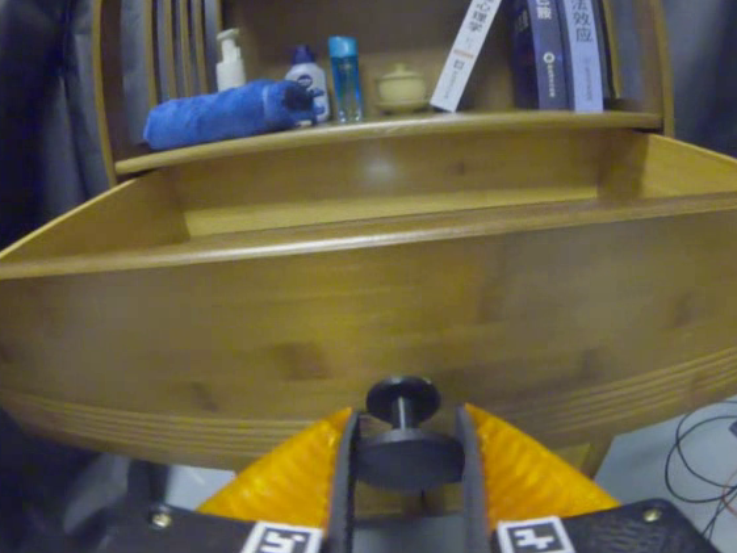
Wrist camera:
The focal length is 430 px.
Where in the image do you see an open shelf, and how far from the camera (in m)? (388, 129), 0.333m
